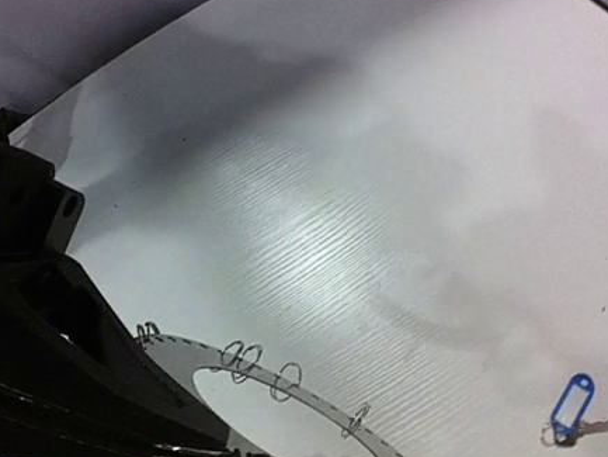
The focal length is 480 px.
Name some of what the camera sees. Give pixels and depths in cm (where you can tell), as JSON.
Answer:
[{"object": "blue-tagged key", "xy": [570, 407], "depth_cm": 30.5}, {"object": "keyring", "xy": [287, 381]}]

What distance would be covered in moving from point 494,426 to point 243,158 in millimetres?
324

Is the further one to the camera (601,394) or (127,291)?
(127,291)

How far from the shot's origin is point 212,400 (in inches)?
14.16

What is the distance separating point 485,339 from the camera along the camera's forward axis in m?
0.343

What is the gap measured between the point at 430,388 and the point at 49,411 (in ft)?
0.956

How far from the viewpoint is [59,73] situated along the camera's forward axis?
603 mm

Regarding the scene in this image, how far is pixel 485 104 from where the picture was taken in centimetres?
43.7

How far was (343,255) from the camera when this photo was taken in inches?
15.56

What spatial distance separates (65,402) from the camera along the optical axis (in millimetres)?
94

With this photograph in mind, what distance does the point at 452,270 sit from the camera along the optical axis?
0.372 metres

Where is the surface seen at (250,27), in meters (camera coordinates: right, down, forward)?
(-0.061, -0.244, 0.547)

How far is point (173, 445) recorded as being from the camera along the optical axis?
10.7 cm

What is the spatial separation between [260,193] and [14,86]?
1.405 feet

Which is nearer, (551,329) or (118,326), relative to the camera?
(118,326)

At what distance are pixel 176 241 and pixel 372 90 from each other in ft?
0.796

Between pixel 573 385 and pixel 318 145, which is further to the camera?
pixel 318 145

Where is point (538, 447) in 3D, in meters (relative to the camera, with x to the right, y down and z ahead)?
(0.174, 0.156, 0.299)
